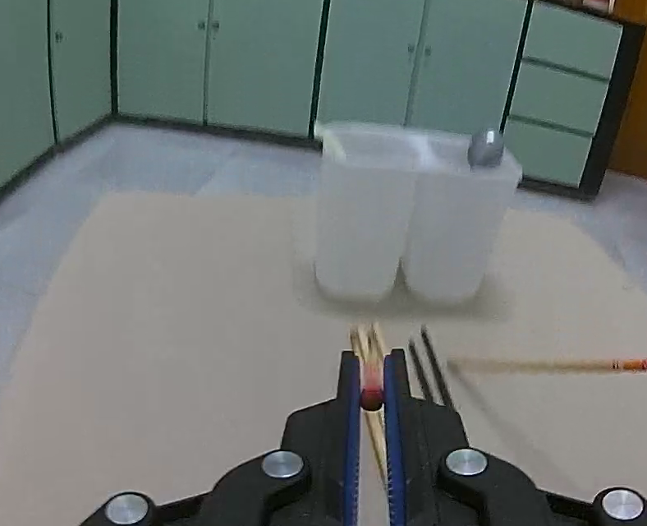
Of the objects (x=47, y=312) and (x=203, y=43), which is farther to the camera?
(x=203, y=43)

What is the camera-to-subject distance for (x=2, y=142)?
1.386 meters

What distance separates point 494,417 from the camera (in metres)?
0.313

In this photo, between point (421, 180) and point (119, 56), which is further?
point (119, 56)

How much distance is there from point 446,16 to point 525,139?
0.562m

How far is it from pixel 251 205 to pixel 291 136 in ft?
5.026

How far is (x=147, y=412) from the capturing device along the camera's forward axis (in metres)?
0.294

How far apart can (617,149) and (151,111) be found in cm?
225.7

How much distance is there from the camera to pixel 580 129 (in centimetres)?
169.9

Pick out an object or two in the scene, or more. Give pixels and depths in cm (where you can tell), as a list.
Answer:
- grey spoon [486,146]: 39.4 cm
- red-patterned chopstick [371,393]
- beige table [174,358]: 33.5 cm

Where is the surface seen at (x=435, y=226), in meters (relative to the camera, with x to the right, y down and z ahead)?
(0.085, -0.028, 0.378)

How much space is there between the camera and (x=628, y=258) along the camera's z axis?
4.992 ft

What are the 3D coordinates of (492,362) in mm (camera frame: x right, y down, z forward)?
(125, 76, 358)

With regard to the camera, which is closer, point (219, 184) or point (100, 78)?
point (219, 184)

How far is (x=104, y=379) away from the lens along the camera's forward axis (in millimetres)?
310

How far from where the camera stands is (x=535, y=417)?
313mm

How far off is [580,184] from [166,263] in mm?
1846

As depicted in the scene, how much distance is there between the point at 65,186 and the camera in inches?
61.79
